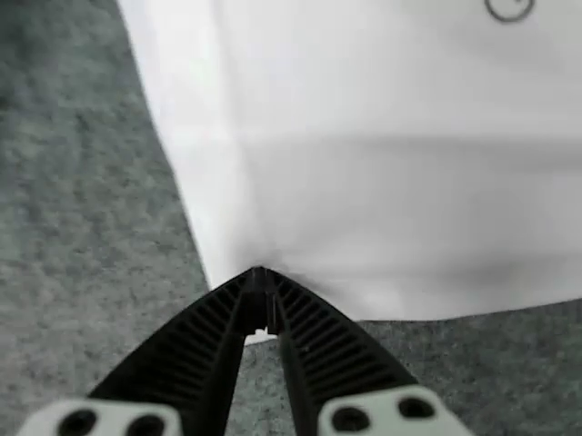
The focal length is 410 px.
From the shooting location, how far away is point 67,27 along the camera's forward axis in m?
0.108

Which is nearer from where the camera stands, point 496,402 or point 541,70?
point 541,70

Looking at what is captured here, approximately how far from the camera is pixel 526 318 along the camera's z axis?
13.7cm

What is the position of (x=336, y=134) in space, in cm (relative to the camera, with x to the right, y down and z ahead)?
(1.6, -2.2, 11.6)

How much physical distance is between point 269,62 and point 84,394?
0.438 feet

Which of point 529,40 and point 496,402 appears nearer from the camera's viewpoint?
point 529,40

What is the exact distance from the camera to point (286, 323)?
10.0 cm

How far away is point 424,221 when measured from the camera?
12.4cm

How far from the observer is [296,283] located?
4.56 inches

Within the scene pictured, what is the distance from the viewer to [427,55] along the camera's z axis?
0.353 ft

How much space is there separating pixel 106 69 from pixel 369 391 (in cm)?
10.2

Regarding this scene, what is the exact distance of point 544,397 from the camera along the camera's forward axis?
148 millimetres

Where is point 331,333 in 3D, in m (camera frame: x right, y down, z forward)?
(0.012, 0.028, 0.096)

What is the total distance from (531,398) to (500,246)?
0.064 m

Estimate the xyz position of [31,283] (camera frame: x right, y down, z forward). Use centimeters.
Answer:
(-8.2, 2.3, 13.6)

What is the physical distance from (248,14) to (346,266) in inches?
3.04

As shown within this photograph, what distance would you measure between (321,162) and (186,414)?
0.073 meters

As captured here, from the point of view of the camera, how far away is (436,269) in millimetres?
130

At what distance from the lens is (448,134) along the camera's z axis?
0.115 m
